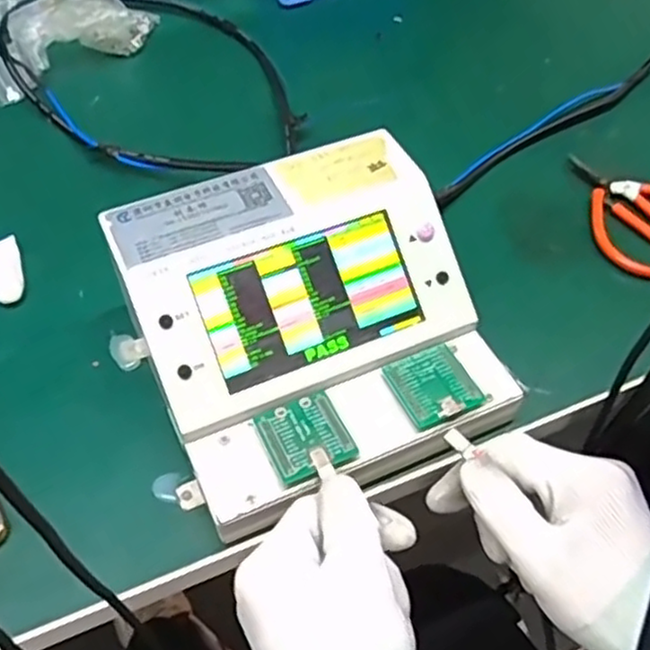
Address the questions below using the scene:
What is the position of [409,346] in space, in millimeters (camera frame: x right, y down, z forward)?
(45, 11, 376)

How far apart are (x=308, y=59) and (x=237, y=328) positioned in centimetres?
32.2

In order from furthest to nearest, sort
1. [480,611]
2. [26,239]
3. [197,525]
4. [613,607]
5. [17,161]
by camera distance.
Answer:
[17,161] > [26,239] > [480,611] > [197,525] > [613,607]

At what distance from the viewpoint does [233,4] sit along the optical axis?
63.6 cm

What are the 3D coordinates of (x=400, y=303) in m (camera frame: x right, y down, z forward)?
(0.040, -0.012, 0.379)

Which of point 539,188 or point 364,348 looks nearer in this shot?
point 364,348

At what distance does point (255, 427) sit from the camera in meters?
0.351

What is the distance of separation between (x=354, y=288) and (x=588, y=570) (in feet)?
0.566

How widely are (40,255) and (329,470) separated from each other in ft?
0.813

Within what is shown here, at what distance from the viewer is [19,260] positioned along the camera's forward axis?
44.6 cm

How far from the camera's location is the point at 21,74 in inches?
21.66

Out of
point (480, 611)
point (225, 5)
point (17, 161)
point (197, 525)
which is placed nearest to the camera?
point (197, 525)

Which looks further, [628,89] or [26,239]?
[628,89]

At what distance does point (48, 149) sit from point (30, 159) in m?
0.015

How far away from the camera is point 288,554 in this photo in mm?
303

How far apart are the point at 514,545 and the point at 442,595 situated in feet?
0.354

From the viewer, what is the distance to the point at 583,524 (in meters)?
0.315

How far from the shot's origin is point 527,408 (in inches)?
15.39

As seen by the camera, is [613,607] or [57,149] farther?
[57,149]

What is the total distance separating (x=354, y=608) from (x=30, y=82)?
468mm

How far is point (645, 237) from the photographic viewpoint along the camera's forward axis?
468 millimetres

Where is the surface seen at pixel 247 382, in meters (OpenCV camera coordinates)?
(-0.039, 0.029, 0.354)

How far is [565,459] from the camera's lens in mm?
332
